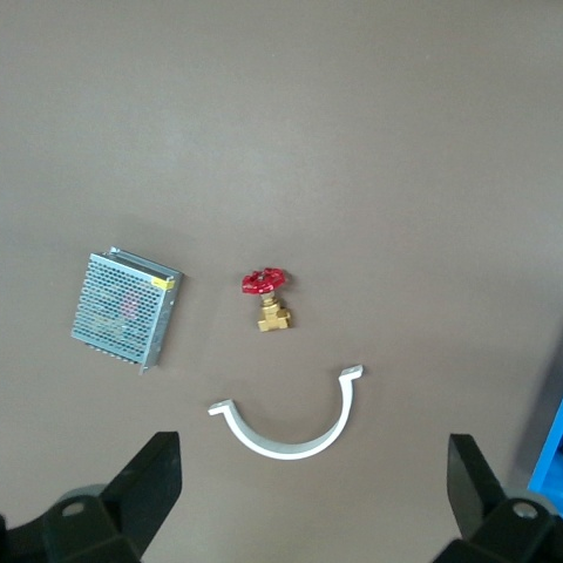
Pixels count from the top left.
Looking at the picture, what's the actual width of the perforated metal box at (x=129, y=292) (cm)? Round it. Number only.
11
